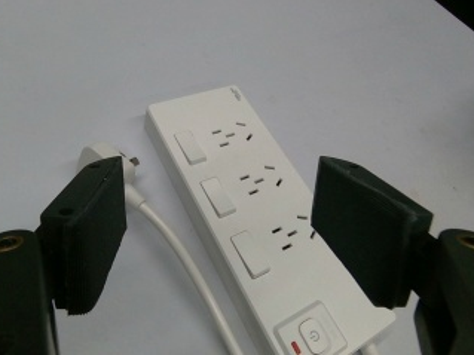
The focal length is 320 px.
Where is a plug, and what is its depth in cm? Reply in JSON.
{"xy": [100, 150], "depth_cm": 21.1}
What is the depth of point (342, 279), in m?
0.21
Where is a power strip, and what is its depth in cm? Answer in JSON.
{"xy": [306, 311], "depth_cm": 19.1}
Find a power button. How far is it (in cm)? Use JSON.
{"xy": [311, 330], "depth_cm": 18.5}
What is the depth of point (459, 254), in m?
0.07
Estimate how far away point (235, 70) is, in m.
0.33
